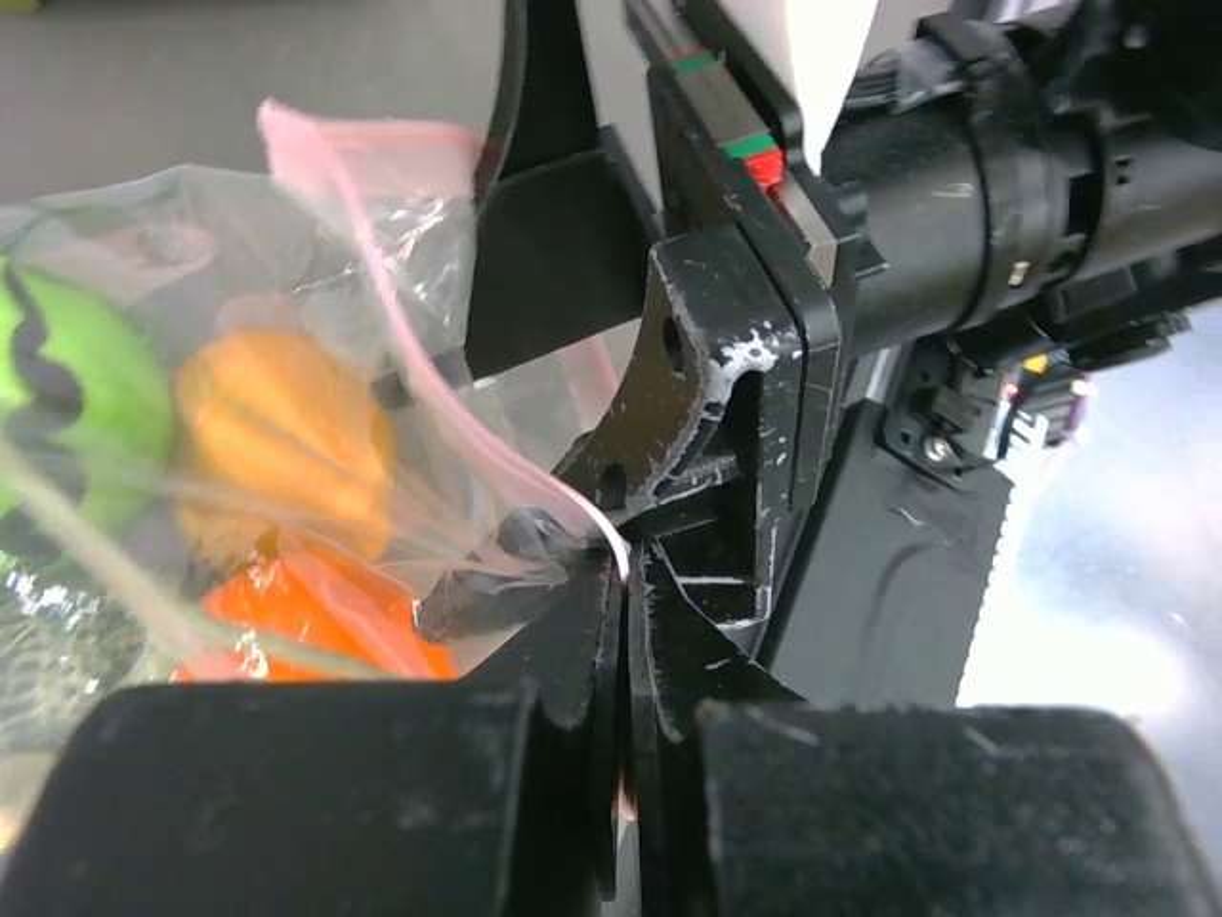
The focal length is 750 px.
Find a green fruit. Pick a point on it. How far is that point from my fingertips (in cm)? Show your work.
Where the fingertips would meet: at (625, 556), depth ≈ 14.9 cm
Green fruit: at (86, 405), depth ≈ 24.9 cm
Forward = object depth − fingertip depth = 24.9 − 14.9 = 10.0 cm
Right of the fingertips ≈ -18.1 cm
Down from the fingertips ≈ -3.7 cm
Total distance = √(forward² + right² + down²) = √(10.0² + (-18.1)² + (-3.7)²) = 21.0 cm
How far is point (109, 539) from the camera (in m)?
0.249
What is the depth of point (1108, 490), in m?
0.480
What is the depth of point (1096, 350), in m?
0.348
